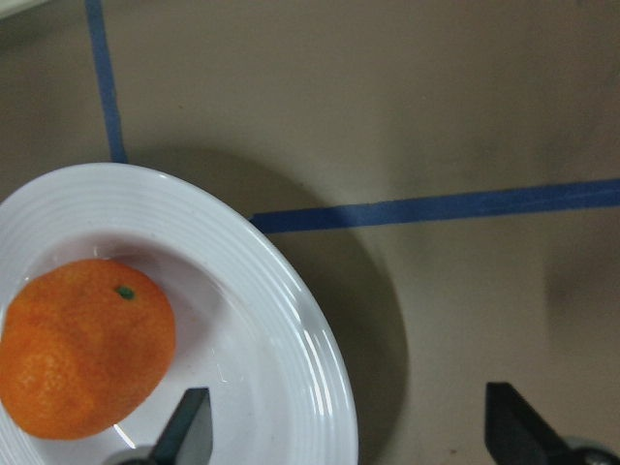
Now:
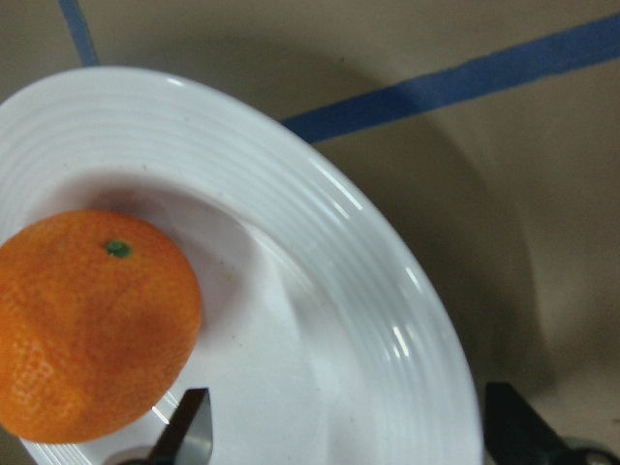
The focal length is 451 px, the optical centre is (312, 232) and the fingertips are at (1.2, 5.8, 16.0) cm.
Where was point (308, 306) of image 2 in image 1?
[252, 349]
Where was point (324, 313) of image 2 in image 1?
[263, 355]
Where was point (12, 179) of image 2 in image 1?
[39, 225]
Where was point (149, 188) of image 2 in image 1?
[153, 249]
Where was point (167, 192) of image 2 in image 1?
[166, 254]
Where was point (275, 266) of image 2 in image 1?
[233, 317]
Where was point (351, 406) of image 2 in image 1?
[272, 427]
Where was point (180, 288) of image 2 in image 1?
[168, 325]
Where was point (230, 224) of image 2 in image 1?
[207, 283]
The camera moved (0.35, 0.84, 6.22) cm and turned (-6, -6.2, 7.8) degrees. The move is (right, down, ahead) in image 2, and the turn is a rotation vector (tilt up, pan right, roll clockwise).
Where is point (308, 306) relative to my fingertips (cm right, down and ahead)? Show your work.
Match in image 1: (252, 349)
Lens distortion: small
Corrected for the turn = (252, 349) rotated by (6, 6.2, -7.8) degrees = (315, 303)
Shift in x = 315 - 308 = 7 px, too small to triangulate
Depth by eye ≈ 15.3 cm
Right of the camera = (x - centre x) · depth / focal length = (308 - 312) · 15.3 / 451 = -0.1 cm
Down from the camera = (y - centre y) · depth / focal length = (306 - 232) · 15.3 / 451 = 2.5 cm
Offset = (right, down, depth) - fingertips = (-0.1, 2.5, 15.3) - (1.2, 5.8, 16.0) = (-1.3, -3.3, -0.7) cm
Between the fingers? no
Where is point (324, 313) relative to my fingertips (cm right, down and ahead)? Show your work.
Match in image 1: (263, 355)
Lens distortion: small
Corrected for the turn = (263, 355) rotated by (6, 6.2, -7.8) degrees = (326, 307)
Shift in y = 307 - 313 = -6 px, too small to triangulate
Depth by eye ≈ 14.8 cm
Right of the camera = (x - centre x) · depth / focal length = (324 - 312) · 14.8 / 451 = 0.4 cm
Down from the camera = (y - centre y) · depth / focal length = (313 - 232) · 14.8 / 451 = 2.7 cm
Offset = (right, down, depth) - fingertips = (0.4, 2.7, 14.8) - (1.2, 5.8, 16.0) = (-0.8, -3.1, -1.2) cm
Between the fingers? no
